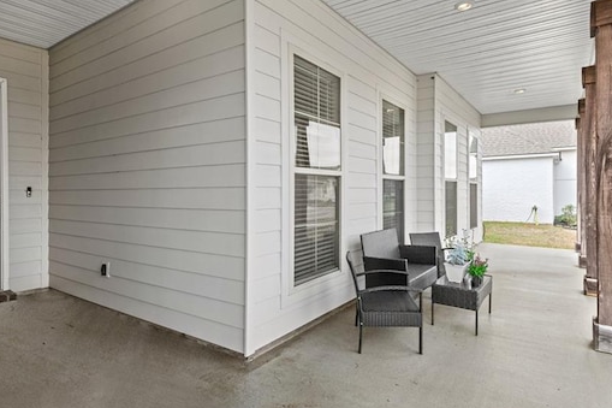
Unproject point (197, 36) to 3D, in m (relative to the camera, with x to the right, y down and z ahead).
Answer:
(-0.91, -1.42, 3.09)

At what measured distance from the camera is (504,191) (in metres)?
13.5

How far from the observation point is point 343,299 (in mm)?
4063

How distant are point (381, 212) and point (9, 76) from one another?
4.91 m

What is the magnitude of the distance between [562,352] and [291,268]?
2.35 metres

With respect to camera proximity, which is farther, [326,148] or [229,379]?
[326,148]

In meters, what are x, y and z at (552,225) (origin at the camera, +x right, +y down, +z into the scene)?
(8.84, 0.77, 12.31)

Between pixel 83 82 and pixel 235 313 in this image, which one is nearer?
pixel 235 313

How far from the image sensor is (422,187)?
225 inches

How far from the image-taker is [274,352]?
298 cm

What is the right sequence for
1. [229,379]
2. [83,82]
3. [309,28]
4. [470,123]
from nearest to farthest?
[229,379] < [309,28] < [83,82] < [470,123]

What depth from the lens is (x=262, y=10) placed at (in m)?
2.89

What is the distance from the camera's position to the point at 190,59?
316 cm

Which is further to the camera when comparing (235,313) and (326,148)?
(326,148)

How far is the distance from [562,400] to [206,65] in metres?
3.52

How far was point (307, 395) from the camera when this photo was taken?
2.36 metres

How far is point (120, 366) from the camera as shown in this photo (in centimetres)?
283

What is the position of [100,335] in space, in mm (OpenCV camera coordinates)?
(-1844, 1182, 3425)

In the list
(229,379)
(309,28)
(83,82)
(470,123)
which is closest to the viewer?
(229,379)

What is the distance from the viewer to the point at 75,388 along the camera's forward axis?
100 inches

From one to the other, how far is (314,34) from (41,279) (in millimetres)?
4622

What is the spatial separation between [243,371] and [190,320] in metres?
0.79

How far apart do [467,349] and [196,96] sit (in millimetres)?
3115
